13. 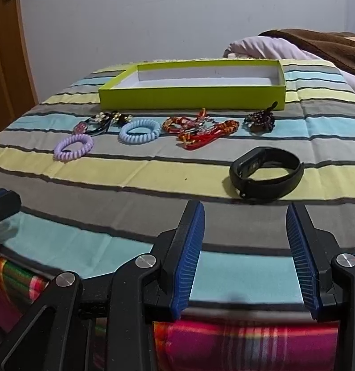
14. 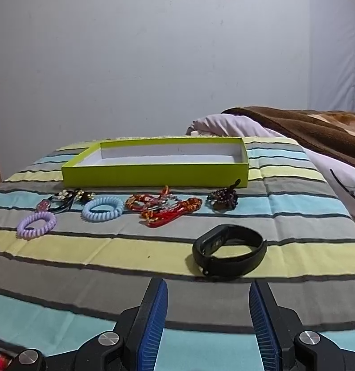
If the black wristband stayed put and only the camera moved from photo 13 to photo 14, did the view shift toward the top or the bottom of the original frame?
The top

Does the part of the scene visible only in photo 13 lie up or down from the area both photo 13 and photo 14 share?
Down

